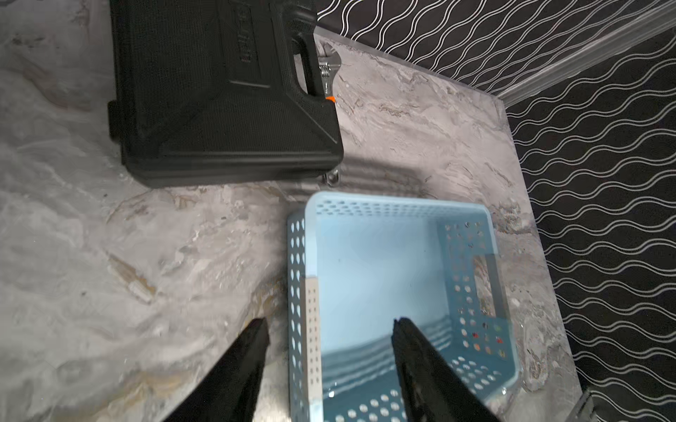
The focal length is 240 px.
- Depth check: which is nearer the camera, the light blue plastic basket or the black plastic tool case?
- The nearer to the camera, of the light blue plastic basket and the black plastic tool case, is the black plastic tool case.
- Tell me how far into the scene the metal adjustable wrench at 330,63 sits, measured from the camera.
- The camera is separated from the metal adjustable wrench at 330,63 by 33.8 cm.
